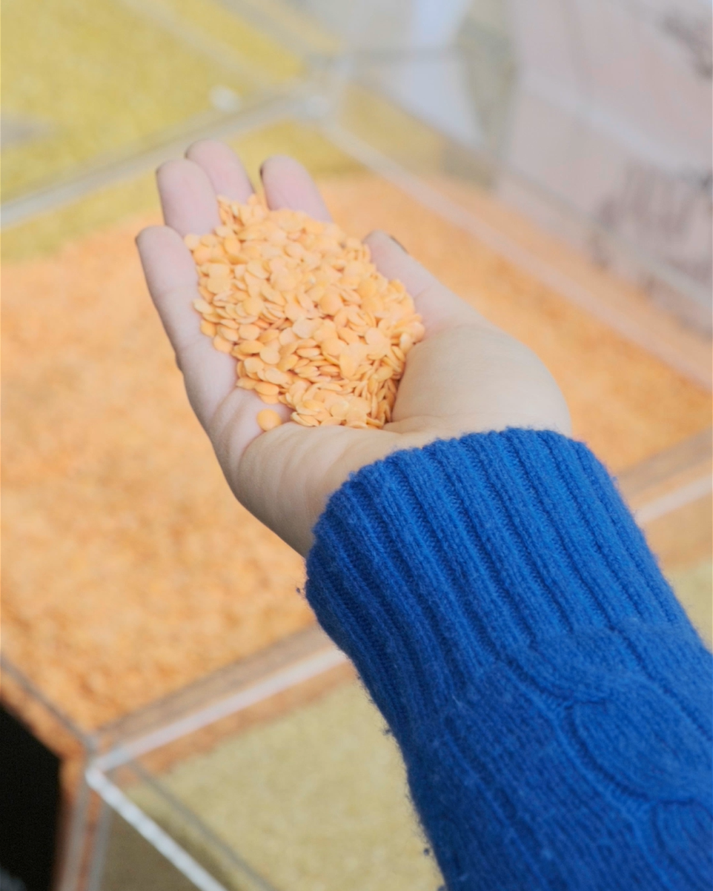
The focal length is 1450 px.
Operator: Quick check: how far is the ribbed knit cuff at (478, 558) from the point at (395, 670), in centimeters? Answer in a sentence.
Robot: The ribbed knit cuff at (478, 558) and the point at (395, 670) sit about 3.7 centimeters from each other.
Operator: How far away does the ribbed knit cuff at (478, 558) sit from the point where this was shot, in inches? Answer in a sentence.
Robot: Seen from the camera, the ribbed knit cuff at (478, 558) lies at a depth of 15.1 inches.
